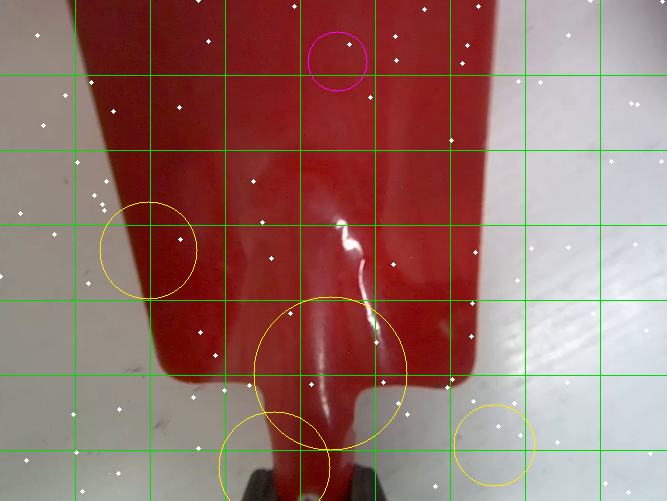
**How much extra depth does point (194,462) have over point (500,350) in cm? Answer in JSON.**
{"answer_cm": 2.1}

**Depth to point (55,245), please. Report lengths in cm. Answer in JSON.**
{"answer_cm": 10.7}

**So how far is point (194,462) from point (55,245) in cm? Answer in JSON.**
{"answer_cm": 6.8}

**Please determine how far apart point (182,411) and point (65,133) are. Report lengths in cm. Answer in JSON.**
{"answer_cm": 7.5}

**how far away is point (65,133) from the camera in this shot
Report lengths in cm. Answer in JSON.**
{"answer_cm": 10.1}

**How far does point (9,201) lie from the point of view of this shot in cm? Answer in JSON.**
{"answer_cm": 10.7}

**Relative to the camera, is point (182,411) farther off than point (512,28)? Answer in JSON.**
{"answer": true}

